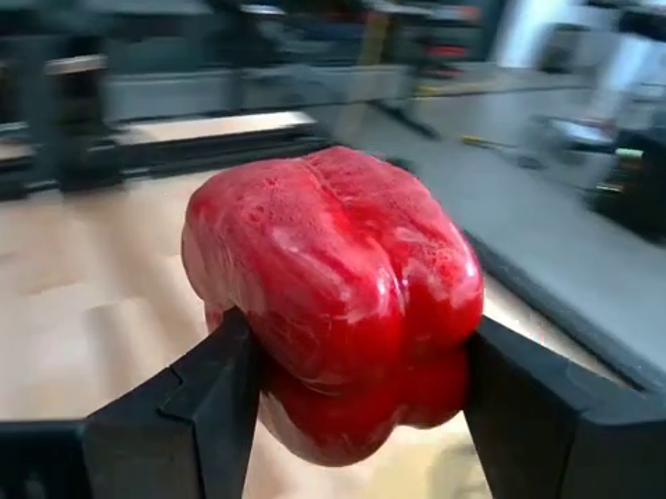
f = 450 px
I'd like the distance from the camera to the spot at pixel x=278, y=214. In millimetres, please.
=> 95 millimetres
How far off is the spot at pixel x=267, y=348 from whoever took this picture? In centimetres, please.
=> 9.1 centimetres
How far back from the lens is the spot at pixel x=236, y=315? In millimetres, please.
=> 99 millimetres
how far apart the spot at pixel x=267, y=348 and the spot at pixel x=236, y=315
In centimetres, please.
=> 1.2 centimetres
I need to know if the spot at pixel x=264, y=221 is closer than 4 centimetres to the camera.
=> No
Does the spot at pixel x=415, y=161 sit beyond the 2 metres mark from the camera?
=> Yes
